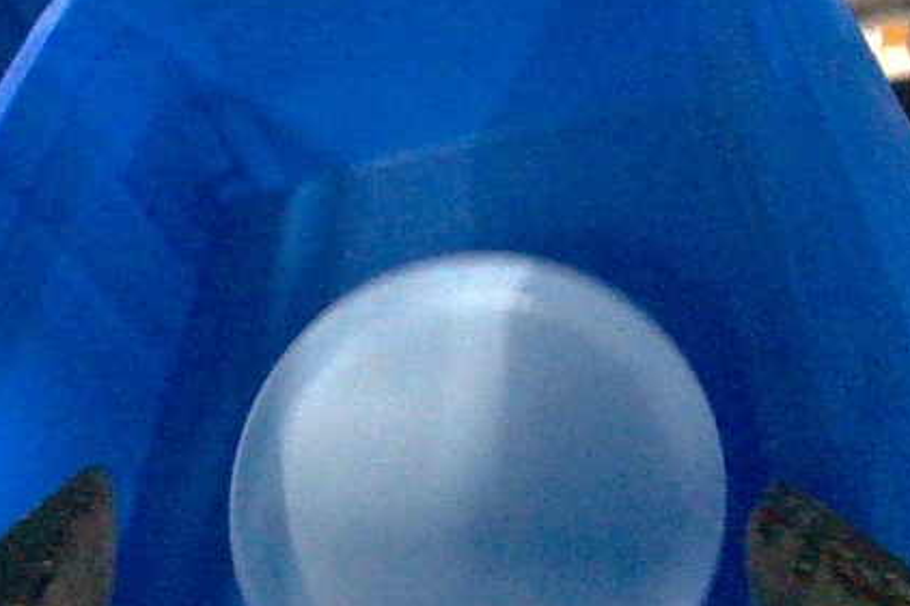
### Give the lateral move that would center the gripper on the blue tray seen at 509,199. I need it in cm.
7.2 cm to the right

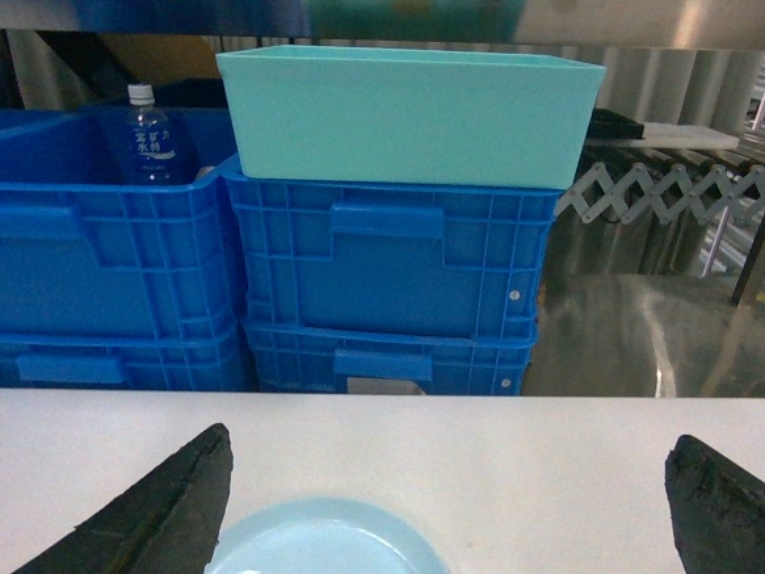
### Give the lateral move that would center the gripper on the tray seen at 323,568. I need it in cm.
6.5 cm to the left

